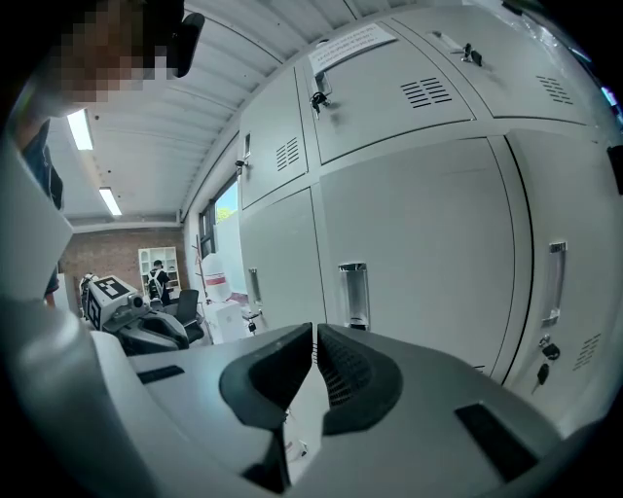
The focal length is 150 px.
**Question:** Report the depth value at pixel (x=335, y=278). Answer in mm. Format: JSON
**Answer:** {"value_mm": 246}

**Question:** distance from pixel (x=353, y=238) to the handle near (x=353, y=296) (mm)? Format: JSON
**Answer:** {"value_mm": 92}

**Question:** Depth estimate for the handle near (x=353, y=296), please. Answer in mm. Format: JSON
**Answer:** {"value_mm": 227}

